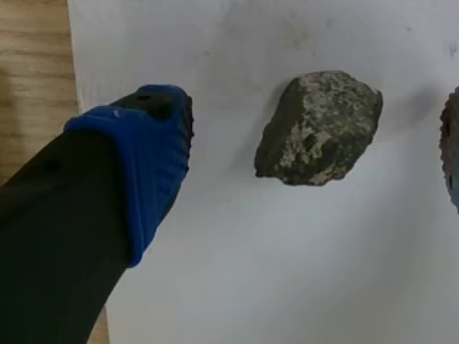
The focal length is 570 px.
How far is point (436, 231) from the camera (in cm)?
13.6
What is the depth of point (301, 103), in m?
0.107
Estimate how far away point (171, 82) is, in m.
0.124
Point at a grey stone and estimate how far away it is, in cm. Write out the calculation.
Pixel: (322, 128)
Opposite edges: (276, 112), (361, 154)
Size in the image = sqrt((361 - 276)^2 + (154 - 112)^2) = 95 px
Physical size: about 1.9 cm
Distance = focal length * physical size / size in the image = 570 * 1.9 / 95 = 11.4 cm
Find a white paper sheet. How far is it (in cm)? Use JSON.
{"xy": [337, 311], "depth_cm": 14.7}
